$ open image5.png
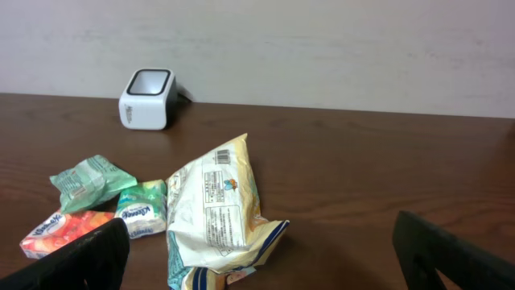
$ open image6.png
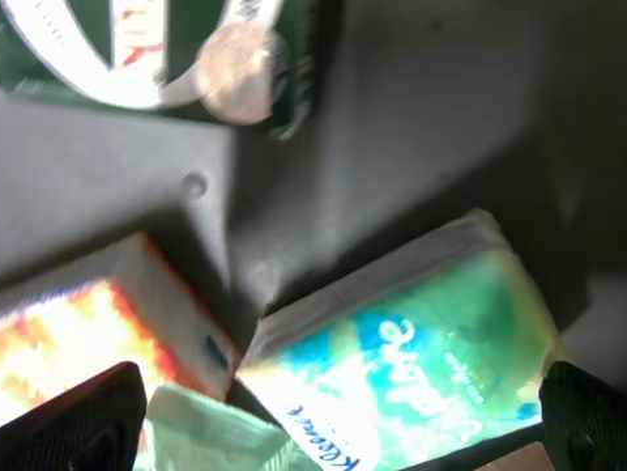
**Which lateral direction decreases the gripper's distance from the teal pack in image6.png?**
right

